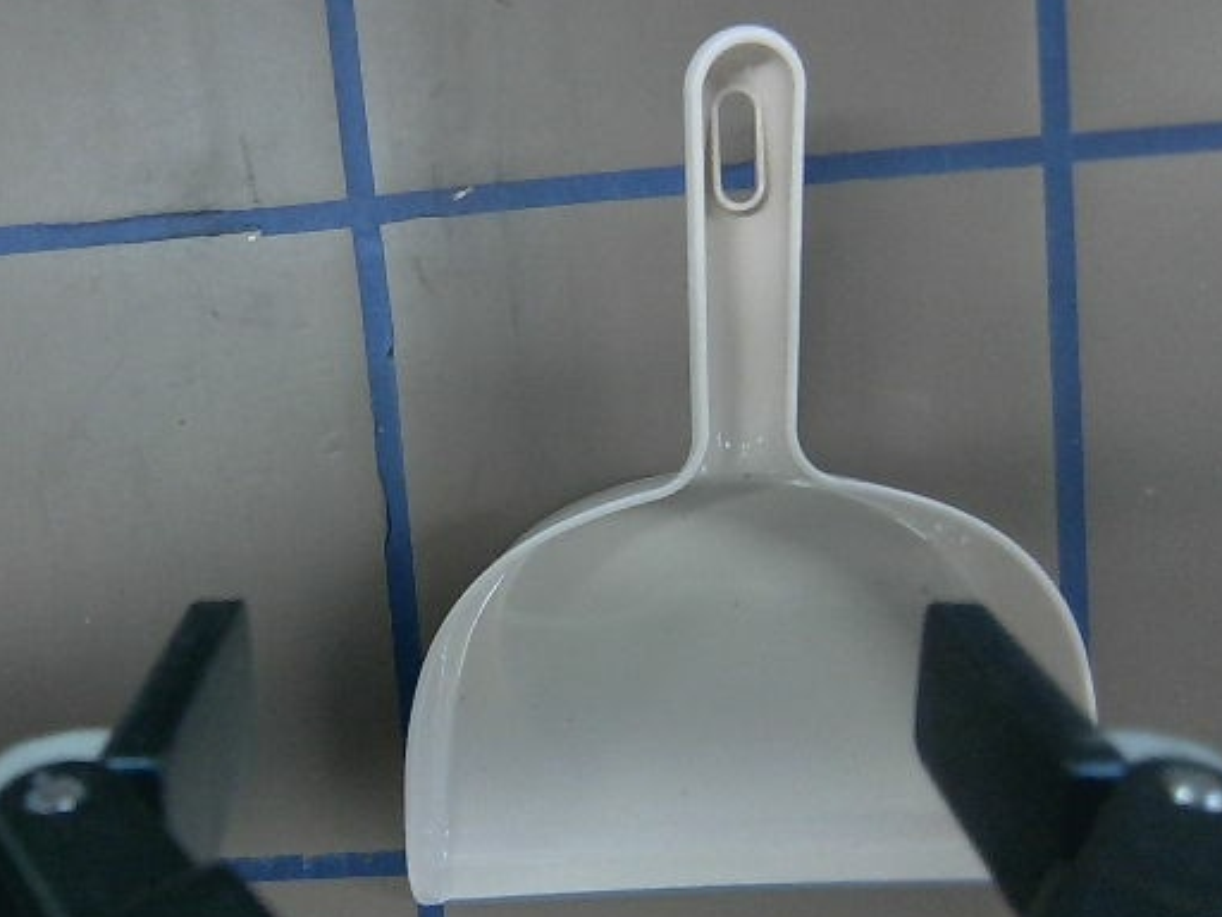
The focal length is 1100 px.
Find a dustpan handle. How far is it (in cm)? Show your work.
Location: (743, 237)
Endpoints: (743, 27), (750, 473)
Size in the image = √((750 − 743)² + (473 − 27)²) = 446 px
Real size ≈ 15.4 cm
Distance from the camera = focal length × real size / size in the image = 1100 × 15.4 / 446 = 38.0 cm
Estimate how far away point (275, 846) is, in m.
0.399
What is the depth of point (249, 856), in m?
0.400
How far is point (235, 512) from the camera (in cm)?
39.6
